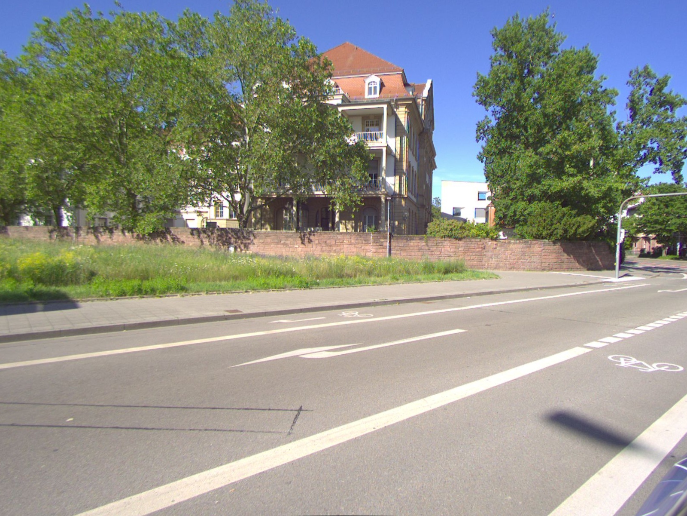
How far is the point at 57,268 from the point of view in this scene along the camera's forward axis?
11.7 meters

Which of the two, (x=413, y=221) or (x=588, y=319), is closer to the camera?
(x=588, y=319)

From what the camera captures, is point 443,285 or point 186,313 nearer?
point 186,313

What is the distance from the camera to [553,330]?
836 centimetres

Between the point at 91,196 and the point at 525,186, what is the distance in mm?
33649

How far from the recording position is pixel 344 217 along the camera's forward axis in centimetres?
4367

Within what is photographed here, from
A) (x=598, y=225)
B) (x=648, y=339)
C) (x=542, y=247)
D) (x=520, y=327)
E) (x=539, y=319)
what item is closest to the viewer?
(x=648, y=339)

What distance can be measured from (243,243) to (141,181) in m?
8.11

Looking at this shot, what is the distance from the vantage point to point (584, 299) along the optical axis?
14232 millimetres

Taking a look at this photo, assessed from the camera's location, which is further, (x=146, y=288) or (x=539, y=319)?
(x=146, y=288)

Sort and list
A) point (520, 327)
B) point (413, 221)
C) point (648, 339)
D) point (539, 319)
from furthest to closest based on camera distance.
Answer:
point (413, 221) > point (539, 319) > point (520, 327) > point (648, 339)

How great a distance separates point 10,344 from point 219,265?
8.73m

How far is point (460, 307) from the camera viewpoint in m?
12.0

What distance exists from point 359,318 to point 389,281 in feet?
23.5

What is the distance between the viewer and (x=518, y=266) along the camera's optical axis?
102ft

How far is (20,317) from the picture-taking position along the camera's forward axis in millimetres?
8038

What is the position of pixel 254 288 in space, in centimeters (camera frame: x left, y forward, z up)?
(273, 1308, -90)

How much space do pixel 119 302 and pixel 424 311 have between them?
740cm

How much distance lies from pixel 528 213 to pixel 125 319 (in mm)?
31753

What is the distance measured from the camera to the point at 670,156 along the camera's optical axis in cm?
3057

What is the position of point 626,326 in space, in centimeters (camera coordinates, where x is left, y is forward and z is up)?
(-608, 912, -141)

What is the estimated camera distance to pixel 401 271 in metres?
19.4

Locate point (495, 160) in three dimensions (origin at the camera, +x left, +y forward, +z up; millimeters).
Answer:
(-14528, 40440, 8960)
